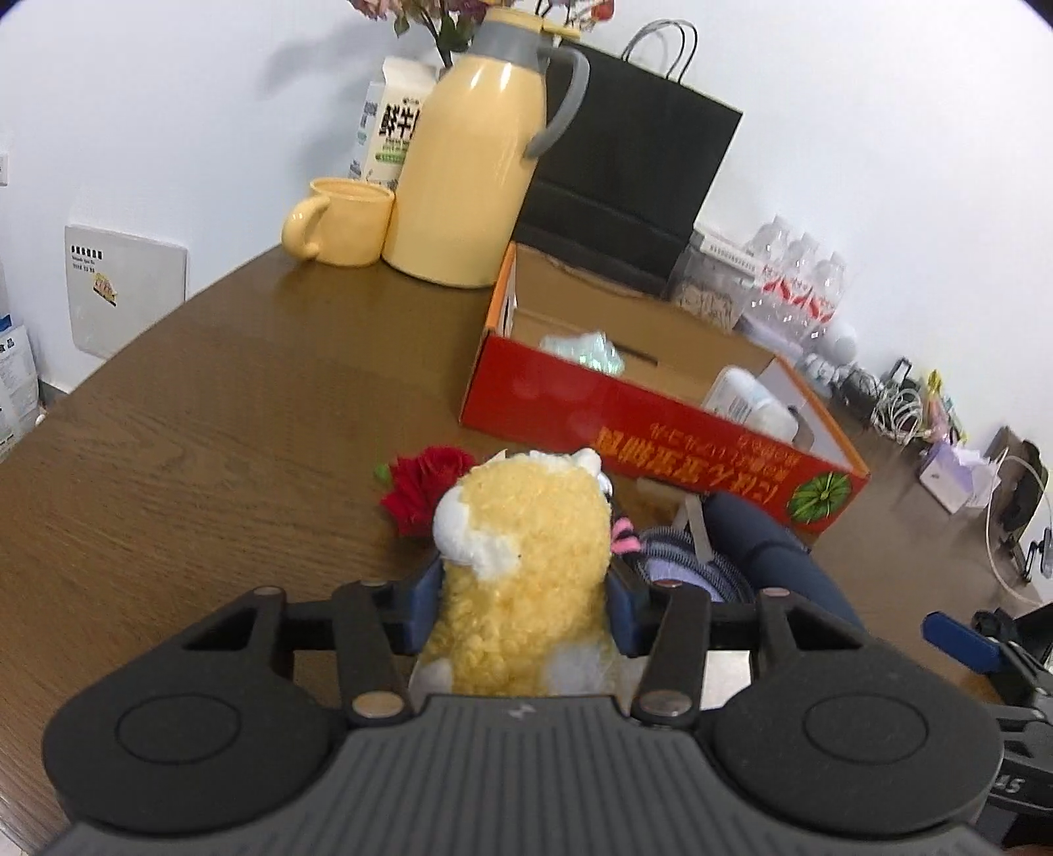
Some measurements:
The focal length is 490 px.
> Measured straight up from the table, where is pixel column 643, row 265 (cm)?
approximately 7.1cm
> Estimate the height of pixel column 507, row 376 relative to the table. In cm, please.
approximately 5.0cm
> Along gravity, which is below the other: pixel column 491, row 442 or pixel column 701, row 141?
pixel column 491, row 442
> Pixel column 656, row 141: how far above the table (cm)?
approximately 23.5cm
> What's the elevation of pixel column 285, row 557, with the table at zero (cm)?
approximately 0.0cm
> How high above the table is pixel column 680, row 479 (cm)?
approximately 1.5cm
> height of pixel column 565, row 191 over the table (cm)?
approximately 12.5cm
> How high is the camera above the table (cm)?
approximately 19.2cm
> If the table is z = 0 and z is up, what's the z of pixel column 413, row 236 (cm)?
approximately 4.5cm
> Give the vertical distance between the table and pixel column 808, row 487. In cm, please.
approximately 4.5cm
